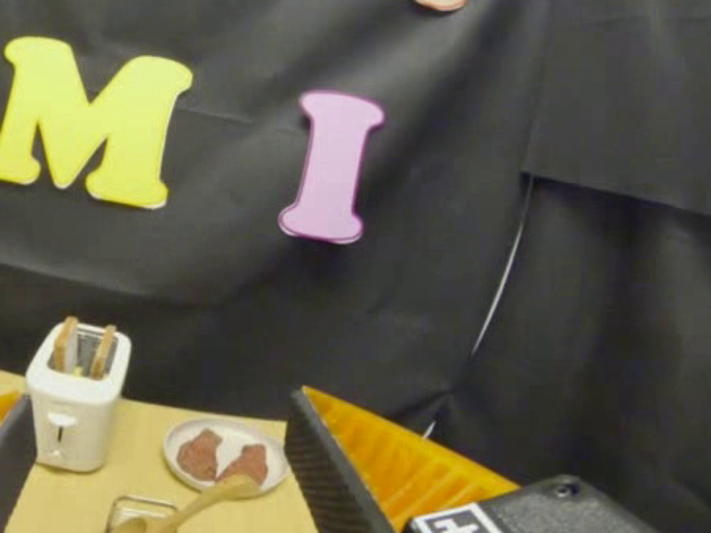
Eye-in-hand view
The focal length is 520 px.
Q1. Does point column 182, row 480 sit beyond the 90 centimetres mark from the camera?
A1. No.

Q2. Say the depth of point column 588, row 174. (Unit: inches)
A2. Estimated at 38.4 inches.

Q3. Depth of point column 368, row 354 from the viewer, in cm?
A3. I'd estimate 105.9 centimetres.

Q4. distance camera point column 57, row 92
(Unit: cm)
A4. 74.0 centimetres, roughly.

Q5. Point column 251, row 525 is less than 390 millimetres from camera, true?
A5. No.

